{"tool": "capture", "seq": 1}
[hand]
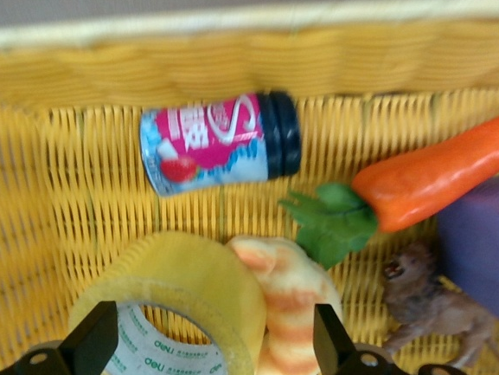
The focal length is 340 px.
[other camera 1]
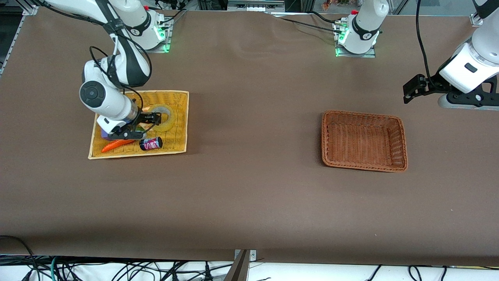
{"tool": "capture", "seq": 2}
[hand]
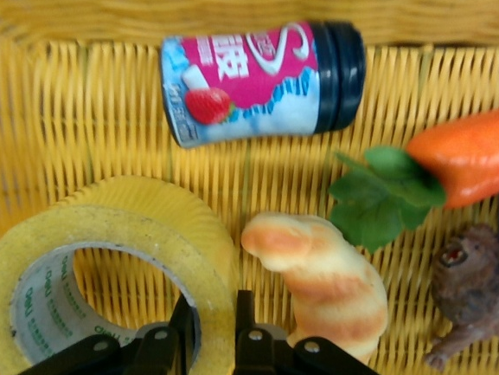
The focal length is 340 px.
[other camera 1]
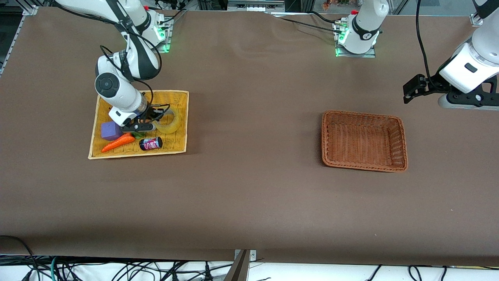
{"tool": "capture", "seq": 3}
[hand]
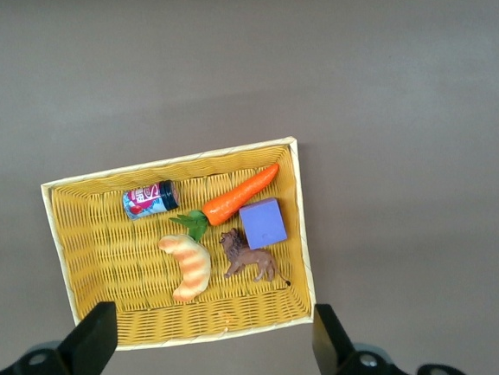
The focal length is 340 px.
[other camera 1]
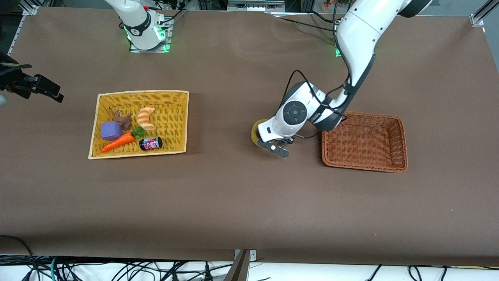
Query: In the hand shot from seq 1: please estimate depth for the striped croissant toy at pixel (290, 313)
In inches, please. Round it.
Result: 8 inches
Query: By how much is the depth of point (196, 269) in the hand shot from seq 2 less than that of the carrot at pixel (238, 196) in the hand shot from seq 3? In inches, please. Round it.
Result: 16 inches
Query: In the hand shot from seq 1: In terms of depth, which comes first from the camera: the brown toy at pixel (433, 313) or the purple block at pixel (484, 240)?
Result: the purple block
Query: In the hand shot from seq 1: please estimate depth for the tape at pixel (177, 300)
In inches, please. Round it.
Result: 7 inches
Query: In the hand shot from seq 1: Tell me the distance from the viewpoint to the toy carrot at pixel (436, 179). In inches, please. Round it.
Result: 7 inches
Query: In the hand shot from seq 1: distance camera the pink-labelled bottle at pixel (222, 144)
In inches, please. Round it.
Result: 6 inches
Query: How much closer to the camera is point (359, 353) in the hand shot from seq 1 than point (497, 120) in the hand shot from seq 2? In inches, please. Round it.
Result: 2 inches
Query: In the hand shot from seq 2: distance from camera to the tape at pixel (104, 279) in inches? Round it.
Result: 8 inches
